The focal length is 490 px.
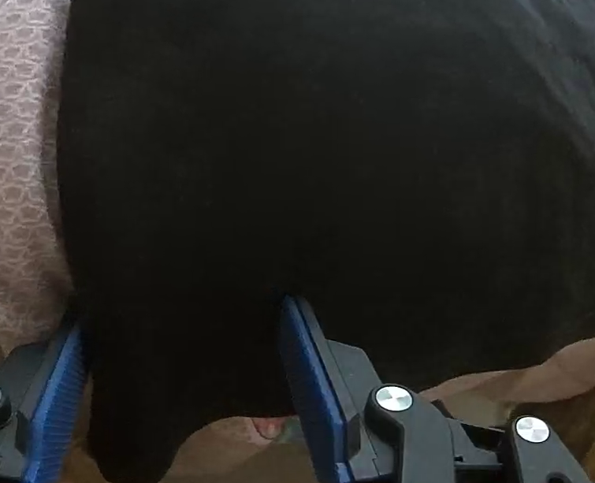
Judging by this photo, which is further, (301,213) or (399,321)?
(399,321)

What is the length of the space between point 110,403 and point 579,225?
166 mm

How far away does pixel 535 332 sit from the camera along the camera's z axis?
160mm

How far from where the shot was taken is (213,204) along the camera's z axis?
0.330 ft

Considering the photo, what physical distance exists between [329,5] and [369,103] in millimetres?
29

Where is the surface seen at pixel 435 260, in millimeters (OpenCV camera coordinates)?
(38, 6, 130)

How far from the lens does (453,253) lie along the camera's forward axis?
0.436ft

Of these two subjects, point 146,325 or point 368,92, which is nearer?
point 146,325

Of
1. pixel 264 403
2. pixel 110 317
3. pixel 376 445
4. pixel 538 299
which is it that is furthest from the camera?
pixel 538 299

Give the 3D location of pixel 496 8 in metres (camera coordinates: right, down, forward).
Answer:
(0.083, -0.086, 0.165)

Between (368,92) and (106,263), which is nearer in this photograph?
(106,263)

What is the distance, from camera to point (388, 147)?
0.120m

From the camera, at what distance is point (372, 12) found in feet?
0.414

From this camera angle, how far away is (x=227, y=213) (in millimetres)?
102

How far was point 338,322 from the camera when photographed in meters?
0.122

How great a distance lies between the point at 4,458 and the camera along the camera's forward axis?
0.058 metres

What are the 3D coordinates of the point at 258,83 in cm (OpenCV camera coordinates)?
(-0.8, -3.5, 10.5)

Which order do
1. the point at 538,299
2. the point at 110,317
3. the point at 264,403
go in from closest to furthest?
the point at 110,317, the point at 264,403, the point at 538,299

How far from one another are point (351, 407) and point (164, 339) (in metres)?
0.045

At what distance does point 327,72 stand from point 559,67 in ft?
0.423

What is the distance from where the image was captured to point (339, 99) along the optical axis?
115 mm
